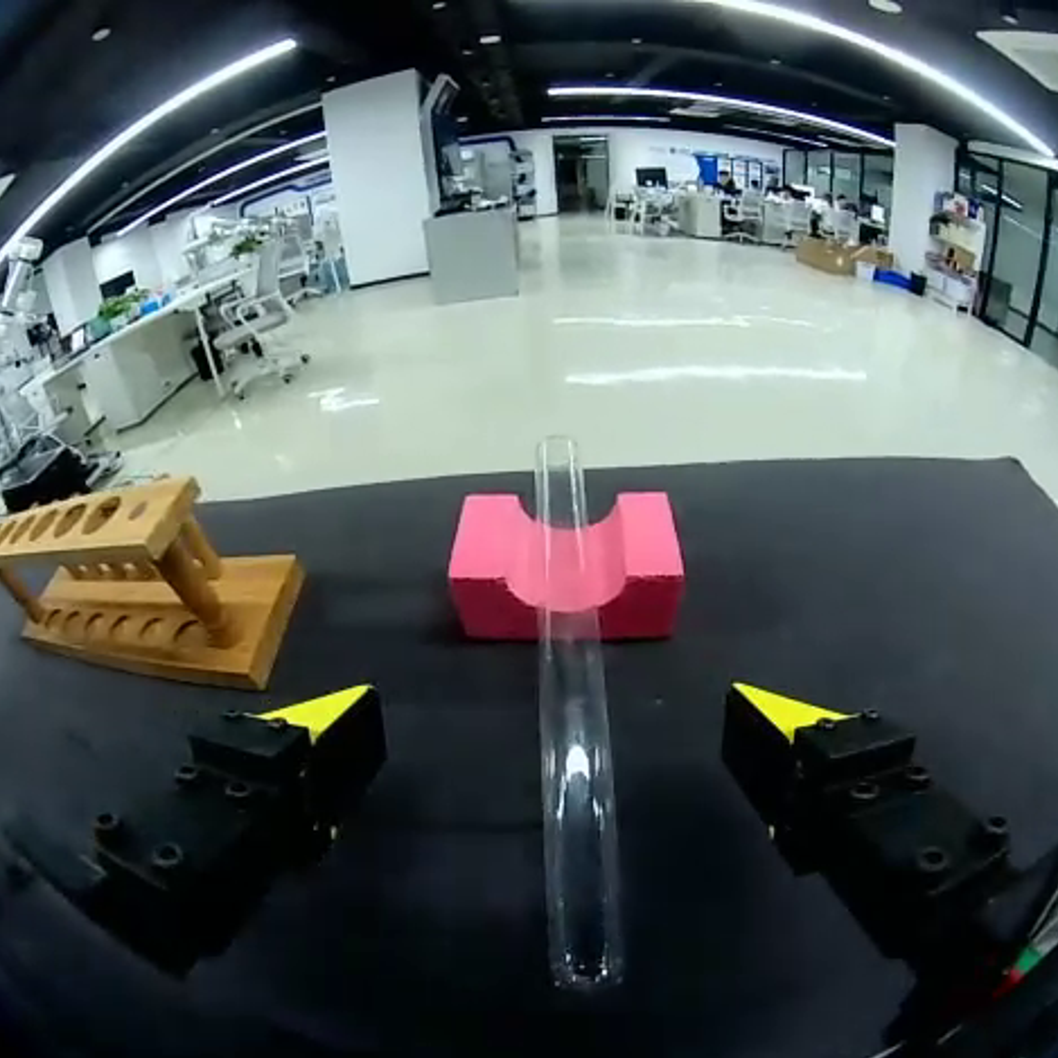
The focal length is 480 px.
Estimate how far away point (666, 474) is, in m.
0.258
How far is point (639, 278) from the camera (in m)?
3.605
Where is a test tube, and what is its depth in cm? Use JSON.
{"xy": [578, 777], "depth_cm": 13.4}
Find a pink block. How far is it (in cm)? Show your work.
Location: (632, 580)
Opposite edges: (449, 568), (682, 565)
Apparent size = √((682 - 449)² + (568 - 565)²) = 233 px
Physical size ≈ 7.8 cm
Distance from the camera = focal length · physical size / apparent size = 480 · 7.8 / 233 = 16.1 cm
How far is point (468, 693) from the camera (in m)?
0.162
